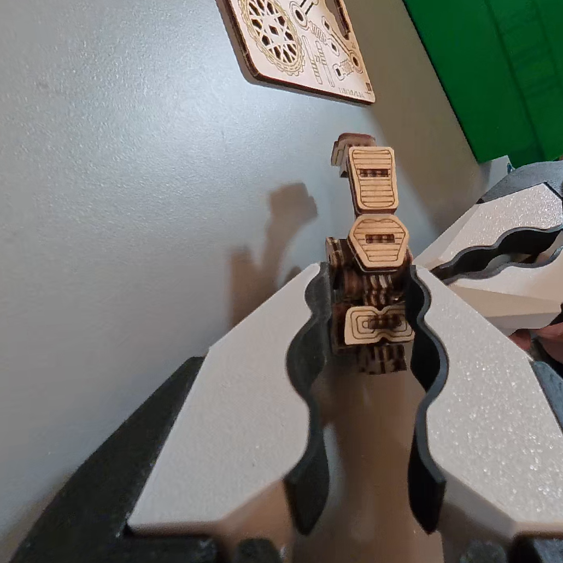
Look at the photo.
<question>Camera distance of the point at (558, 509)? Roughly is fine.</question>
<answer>2 in</answer>
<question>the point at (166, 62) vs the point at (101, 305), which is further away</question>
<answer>the point at (166, 62)</answer>
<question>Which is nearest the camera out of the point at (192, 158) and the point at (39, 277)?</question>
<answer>the point at (39, 277)</answer>
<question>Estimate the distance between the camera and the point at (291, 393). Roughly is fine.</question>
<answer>3 in</answer>
